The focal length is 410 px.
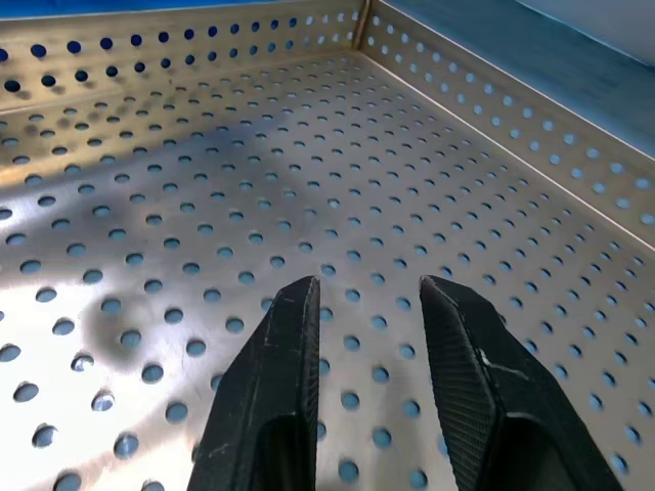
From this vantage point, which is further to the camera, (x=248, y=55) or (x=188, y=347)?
(x=248, y=55)

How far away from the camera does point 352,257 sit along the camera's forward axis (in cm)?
17.9

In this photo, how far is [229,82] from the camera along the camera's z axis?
24.9 centimetres

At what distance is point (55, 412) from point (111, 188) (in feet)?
0.313

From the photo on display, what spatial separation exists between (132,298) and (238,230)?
5.1 cm

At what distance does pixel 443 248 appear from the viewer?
19.5cm

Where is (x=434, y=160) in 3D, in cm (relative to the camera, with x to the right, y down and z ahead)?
(6.7, -5.4, 24.4)

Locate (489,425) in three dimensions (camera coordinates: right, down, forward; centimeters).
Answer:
(2.4, 2.6, 5.9)

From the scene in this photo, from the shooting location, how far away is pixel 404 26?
0.947ft

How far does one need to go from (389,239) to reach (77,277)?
12.9 cm

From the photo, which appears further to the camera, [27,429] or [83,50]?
[83,50]

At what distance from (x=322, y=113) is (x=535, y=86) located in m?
0.205

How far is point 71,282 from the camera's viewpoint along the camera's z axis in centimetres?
14.2

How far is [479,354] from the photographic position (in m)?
0.066

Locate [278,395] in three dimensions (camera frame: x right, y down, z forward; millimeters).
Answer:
(-7, 22, 61)

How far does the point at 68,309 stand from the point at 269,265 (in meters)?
0.073

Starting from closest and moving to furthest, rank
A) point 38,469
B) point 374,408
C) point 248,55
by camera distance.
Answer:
point 38,469
point 374,408
point 248,55

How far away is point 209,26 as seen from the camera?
229 millimetres

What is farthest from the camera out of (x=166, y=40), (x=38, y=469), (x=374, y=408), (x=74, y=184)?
(x=166, y=40)

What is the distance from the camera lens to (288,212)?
18.7 cm

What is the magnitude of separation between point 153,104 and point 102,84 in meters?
0.027

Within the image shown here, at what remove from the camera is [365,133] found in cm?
24.6

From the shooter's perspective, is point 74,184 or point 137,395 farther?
point 74,184
